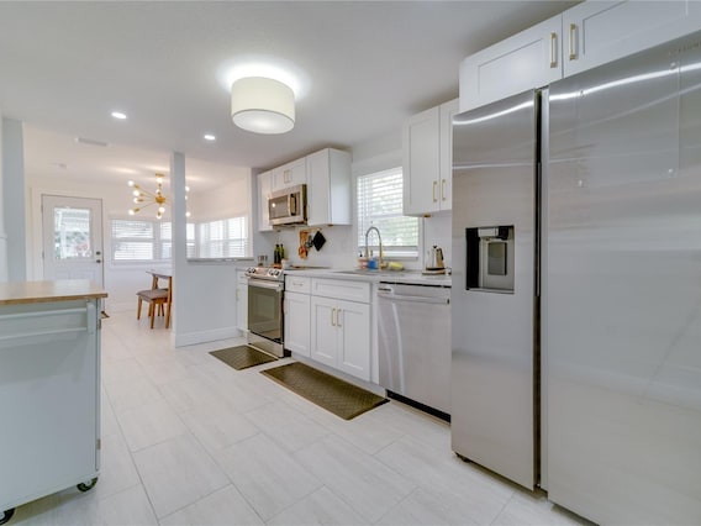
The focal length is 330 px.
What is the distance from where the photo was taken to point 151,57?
79.3 inches

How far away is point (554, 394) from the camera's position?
1411 mm

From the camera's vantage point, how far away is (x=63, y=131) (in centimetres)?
321

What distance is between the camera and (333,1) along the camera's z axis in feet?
5.22

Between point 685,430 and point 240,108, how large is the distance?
2.63 m

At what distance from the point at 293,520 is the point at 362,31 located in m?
2.38

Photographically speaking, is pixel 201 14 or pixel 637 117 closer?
pixel 637 117

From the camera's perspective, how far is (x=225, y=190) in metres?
6.59

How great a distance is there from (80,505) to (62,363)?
0.64m

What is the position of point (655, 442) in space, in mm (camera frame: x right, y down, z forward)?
(1101, 647, 1189)

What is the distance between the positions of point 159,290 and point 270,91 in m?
4.25

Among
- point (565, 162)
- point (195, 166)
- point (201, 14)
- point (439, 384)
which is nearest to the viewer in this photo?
point (565, 162)

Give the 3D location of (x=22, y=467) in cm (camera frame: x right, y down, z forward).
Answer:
(-137, 86, 141)

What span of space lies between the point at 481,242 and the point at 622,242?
607mm

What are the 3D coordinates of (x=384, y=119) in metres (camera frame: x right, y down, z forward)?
(0.31, -1.29, 2.98)

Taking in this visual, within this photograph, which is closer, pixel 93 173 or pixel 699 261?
pixel 699 261

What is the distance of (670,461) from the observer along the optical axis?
1.17 meters

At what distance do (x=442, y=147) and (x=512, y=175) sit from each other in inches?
40.8

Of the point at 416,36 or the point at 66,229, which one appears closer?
the point at 416,36

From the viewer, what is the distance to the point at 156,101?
259 cm

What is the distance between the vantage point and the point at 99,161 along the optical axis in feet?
15.0

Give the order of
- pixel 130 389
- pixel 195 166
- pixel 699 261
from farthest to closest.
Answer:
pixel 195 166
pixel 130 389
pixel 699 261

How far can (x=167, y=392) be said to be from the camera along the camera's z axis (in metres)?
2.68
